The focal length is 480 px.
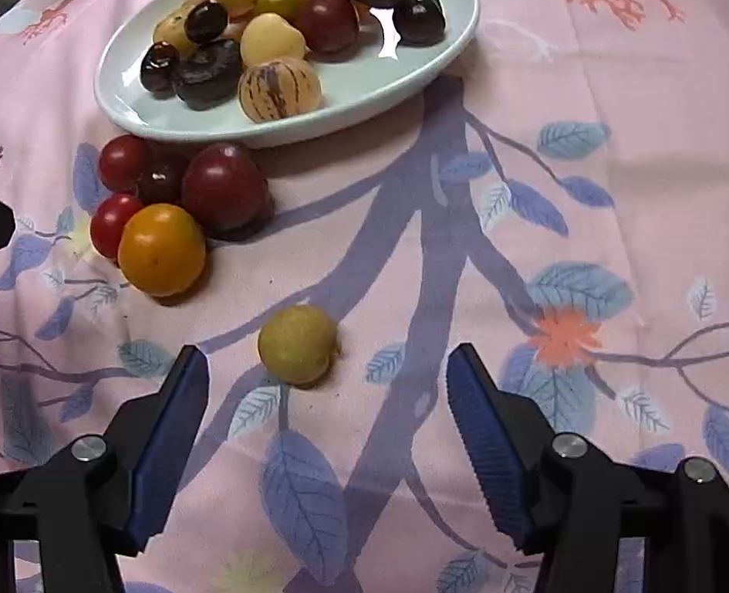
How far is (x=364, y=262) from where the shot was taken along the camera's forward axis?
0.643 ft

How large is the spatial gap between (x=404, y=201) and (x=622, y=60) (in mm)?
178

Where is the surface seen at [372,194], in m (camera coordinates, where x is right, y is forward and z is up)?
(0.004, 0.212, 0.046)

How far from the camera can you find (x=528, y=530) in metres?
0.069

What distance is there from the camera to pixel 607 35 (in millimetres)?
249

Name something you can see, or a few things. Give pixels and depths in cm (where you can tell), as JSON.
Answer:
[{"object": "glossy orange tomato-like fruit", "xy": [161, 249], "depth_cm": 17.6}, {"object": "pink leaf-printed tablecloth", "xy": [605, 161], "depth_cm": 20.2}, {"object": "small dull-yellow round fruit", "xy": [298, 344], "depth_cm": 15.9}, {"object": "white oval plate", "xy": [418, 69]}]

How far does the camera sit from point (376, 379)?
171 millimetres

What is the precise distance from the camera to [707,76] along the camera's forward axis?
0.217m

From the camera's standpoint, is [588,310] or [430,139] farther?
[430,139]

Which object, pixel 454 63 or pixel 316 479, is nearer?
pixel 316 479

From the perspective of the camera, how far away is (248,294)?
0.195 meters

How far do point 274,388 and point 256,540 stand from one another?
2.25 inches

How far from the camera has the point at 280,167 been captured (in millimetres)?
229

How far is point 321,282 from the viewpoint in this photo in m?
0.194

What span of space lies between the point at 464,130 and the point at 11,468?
268 mm

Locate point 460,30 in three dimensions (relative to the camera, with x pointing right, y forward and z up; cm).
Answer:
(5.9, 24.1, 15.2)

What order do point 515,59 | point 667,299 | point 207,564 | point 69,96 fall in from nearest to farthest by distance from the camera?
point 207,564, point 667,299, point 515,59, point 69,96

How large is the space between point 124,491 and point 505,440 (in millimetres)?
70
